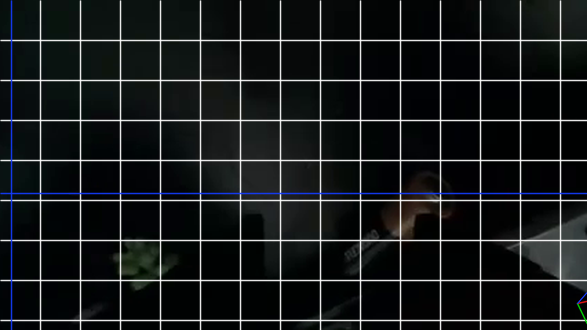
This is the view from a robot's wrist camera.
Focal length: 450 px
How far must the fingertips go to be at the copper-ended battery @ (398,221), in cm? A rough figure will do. 3 cm.
